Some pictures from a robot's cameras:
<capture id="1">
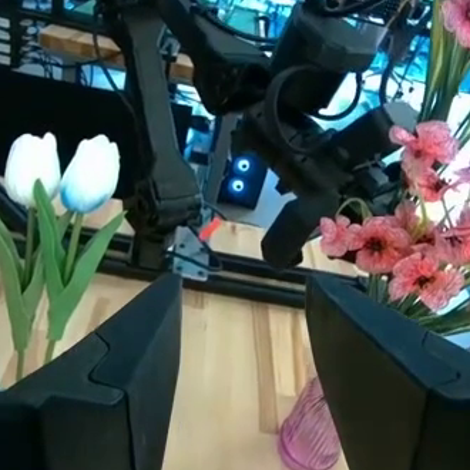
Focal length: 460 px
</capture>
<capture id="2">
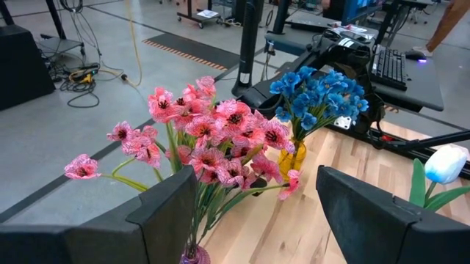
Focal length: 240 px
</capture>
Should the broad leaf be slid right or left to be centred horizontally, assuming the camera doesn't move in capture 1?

right

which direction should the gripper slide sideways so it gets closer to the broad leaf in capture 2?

right

